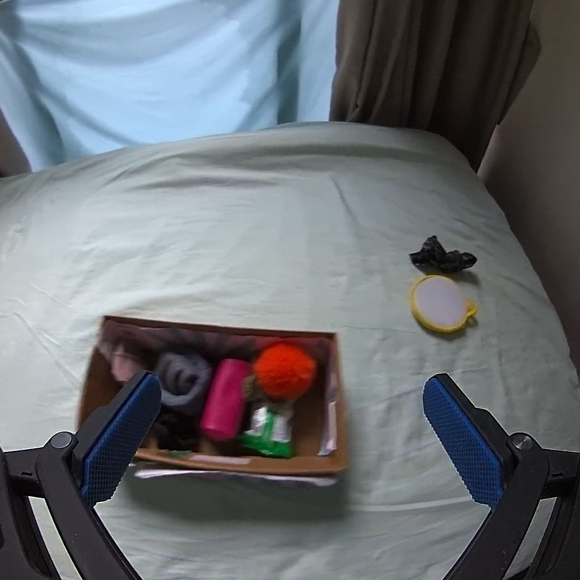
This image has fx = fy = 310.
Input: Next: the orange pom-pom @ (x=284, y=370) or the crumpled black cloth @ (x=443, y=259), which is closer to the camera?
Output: The orange pom-pom is closer to the camera.
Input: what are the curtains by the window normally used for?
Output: blocking light and giving privacy
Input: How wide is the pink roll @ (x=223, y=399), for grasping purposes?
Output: 0.047 m or so.
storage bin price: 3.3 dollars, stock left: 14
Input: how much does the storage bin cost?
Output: the storage bin costs 3.3 dollars.
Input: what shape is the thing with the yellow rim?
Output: it's round, with a little loop sticking out at one side.
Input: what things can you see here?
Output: there's a cardboard box with a fluffy orange ball, a pink roll, a green packet and some grey fabric in it, plus a yellow-rimmed round item and a crumpled black thing on a pale sheet, with curtains behind.
